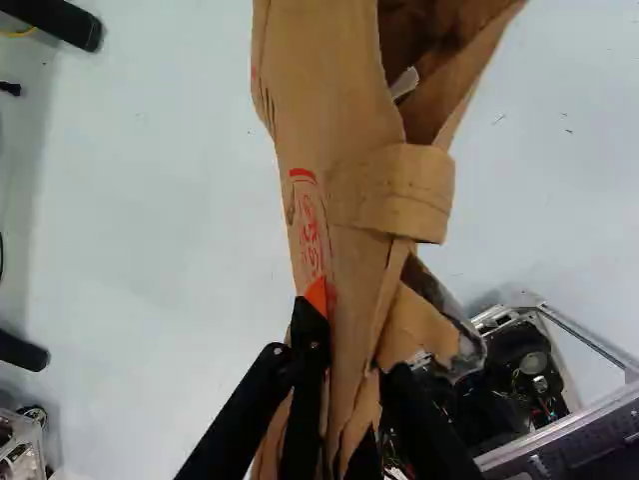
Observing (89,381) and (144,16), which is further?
(89,381)

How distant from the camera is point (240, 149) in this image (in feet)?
1.682

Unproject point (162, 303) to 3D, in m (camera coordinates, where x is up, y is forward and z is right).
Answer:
(-0.140, 0.620, -0.434)

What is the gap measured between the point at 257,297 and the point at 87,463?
3.209 ft

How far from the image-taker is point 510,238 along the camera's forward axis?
552 millimetres

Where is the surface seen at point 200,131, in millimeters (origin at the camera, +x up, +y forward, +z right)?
(251, 505, -273)

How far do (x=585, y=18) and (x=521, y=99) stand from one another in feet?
0.637

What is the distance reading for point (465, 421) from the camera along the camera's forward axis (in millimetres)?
484

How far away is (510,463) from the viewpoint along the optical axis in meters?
0.314

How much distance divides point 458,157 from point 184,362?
87.3 centimetres

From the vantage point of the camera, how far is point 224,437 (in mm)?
86

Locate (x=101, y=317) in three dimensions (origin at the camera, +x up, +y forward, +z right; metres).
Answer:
(-0.184, 0.637, -0.617)

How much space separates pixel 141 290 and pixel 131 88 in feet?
1.519

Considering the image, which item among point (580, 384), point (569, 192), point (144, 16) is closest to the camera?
point (144, 16)

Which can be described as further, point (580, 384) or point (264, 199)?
point (580, 384)

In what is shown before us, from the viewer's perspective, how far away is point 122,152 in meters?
0.519

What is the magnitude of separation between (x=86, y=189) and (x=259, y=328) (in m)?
0.522

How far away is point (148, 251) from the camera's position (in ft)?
1.906

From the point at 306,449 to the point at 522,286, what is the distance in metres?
0.697

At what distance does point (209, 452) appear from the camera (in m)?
0.082

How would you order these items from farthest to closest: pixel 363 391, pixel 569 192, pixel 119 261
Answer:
pixel 119 261
pixel 569 192
pixel 363 391

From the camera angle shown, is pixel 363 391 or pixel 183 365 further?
pixel 183 365

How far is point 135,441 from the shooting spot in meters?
0.766
